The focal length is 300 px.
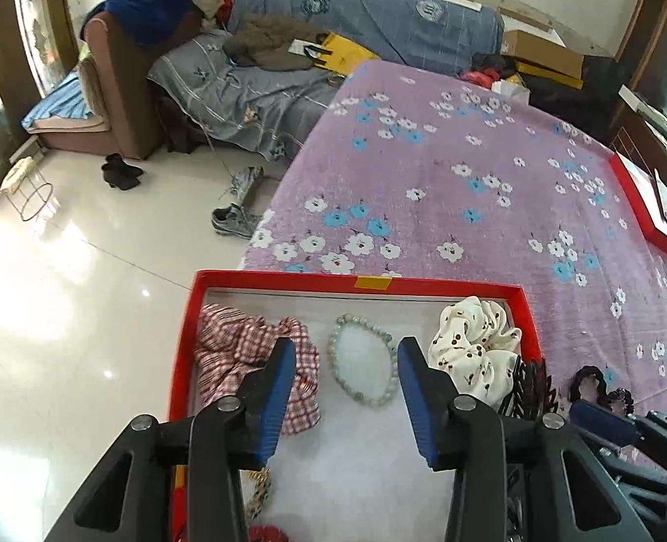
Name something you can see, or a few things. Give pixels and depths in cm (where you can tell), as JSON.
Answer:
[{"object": "red-checked scrunchie", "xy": [247, 347], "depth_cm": 17.3}, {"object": "pale green bead bracelet", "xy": [362, 362]}, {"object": "cream cherry-print scrunchie", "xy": [473, 337], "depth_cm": 19.4}]

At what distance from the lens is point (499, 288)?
0.741ft

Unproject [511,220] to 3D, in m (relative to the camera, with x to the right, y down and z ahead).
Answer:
(0.207, -0.059, 0.306)

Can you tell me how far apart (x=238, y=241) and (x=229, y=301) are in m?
1.03

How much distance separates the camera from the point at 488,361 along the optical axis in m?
0.18

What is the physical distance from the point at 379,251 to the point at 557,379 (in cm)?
21.2

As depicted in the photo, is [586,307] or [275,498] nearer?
[275,498]

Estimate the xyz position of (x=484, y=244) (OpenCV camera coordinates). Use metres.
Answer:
(0.154, -0.027, 0.283)

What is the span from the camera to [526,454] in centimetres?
6.1

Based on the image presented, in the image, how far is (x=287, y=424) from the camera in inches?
6.38

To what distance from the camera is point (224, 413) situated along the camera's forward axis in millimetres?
74

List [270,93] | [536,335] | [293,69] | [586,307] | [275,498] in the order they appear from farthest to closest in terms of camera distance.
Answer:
[293,69], [270,93], [586,307], [536,335], [275,498]

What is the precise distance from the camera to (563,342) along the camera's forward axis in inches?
9.09

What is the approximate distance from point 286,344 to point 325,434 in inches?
3.98

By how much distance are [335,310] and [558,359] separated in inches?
8.67

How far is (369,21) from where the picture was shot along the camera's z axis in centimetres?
109.7

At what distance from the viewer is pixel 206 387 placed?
0.549ft

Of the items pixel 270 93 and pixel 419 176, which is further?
pixel 270 93
